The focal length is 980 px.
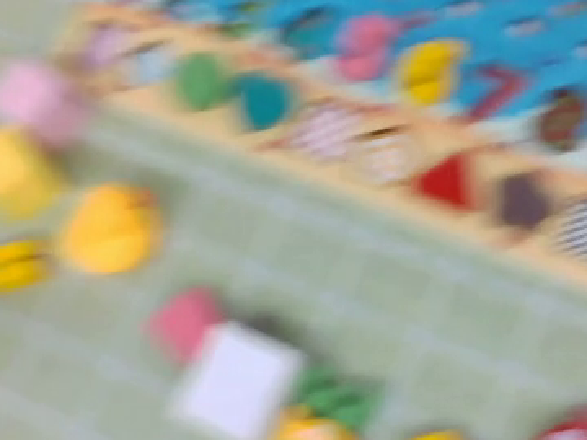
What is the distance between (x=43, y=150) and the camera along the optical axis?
0.577m

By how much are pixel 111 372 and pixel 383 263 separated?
0.156 meters

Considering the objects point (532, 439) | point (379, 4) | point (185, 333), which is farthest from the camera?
point (379, 4)

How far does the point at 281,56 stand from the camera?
1.862 feet

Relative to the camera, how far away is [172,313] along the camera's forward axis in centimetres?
51.2

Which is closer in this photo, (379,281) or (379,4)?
(379,281)

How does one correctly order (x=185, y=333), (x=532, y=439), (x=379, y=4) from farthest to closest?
1. (x=379, y=4)
2. (x=185, y=333)
3. (x=532, y=439)

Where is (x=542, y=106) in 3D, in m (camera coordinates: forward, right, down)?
(0.522, 0.130, -0.059)

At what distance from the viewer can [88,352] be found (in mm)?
527

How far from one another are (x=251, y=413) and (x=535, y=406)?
0.136 meters

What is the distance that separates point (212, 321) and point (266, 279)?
0.122ft

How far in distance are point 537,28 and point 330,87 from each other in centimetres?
11.6

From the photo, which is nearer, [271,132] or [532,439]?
[532,439]

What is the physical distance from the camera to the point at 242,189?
540 mm

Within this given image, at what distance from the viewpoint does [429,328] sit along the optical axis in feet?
1.611

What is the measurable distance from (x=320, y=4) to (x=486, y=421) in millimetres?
257

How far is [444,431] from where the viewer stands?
47.0cm

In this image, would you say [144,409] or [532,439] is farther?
[144,409]

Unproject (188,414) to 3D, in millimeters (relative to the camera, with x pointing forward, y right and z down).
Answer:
(483, -52, 97)

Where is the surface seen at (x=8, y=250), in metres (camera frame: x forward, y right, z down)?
(0.548, -0.157, 0.017)

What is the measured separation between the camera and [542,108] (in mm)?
521

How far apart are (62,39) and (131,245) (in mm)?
155

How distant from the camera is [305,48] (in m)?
0.566
